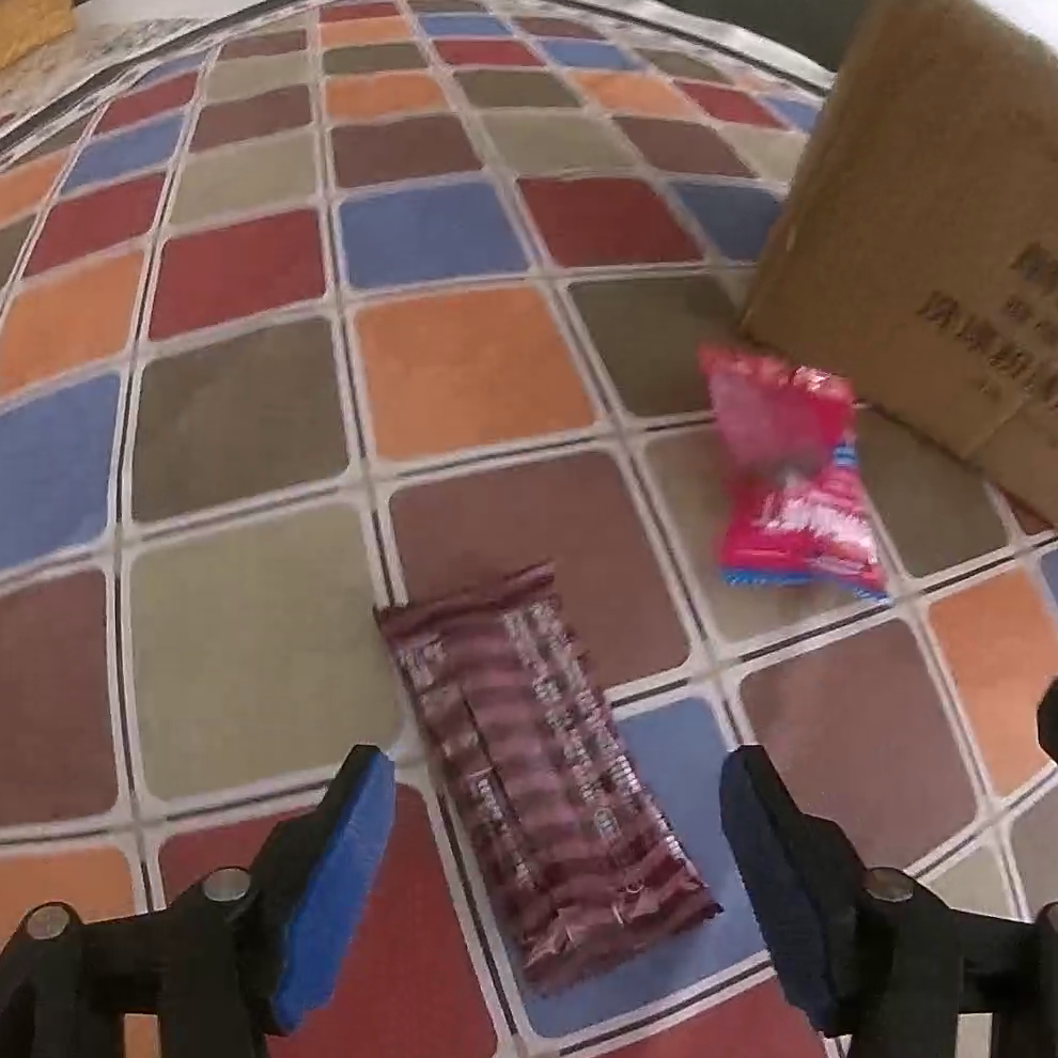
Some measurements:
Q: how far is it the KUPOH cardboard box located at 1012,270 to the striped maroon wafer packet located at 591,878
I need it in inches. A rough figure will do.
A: 8 inches
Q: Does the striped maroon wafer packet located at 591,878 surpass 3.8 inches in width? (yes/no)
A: no
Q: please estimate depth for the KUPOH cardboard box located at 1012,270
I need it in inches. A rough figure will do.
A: 6 inches
